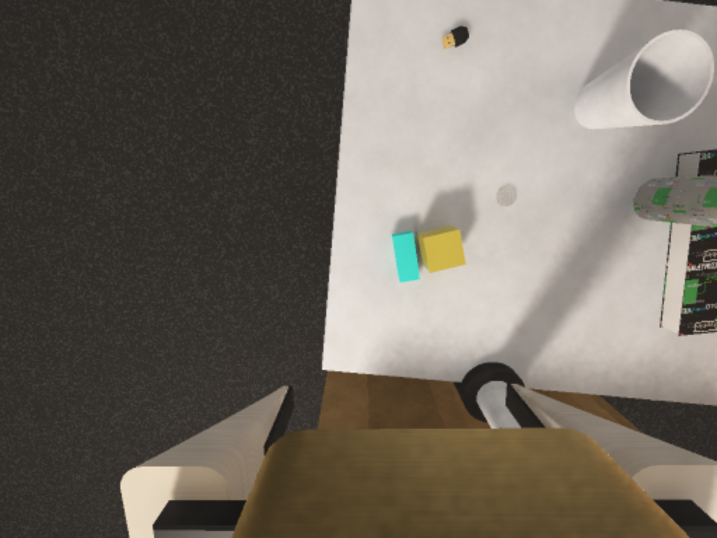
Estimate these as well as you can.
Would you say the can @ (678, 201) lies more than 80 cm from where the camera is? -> no
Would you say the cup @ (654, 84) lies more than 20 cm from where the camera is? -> yes
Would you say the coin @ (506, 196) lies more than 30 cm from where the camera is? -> yes
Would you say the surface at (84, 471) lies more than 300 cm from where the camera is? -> no
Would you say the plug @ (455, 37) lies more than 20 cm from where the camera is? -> yes
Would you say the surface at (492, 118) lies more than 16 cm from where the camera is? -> yes
